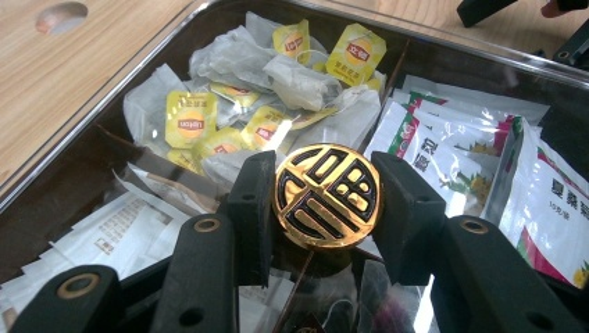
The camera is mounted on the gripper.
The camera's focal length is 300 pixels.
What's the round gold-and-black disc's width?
3.2 cm

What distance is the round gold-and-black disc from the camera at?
9.0 cm

